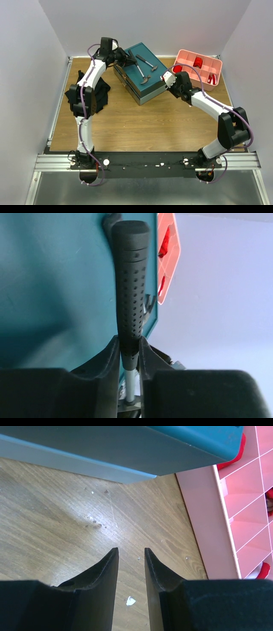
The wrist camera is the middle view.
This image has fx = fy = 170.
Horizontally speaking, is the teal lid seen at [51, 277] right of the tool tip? No.
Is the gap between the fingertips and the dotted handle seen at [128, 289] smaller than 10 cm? Yes.
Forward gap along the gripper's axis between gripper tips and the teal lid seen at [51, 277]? The teal lid seen at [51, 277]: 0.006 m.
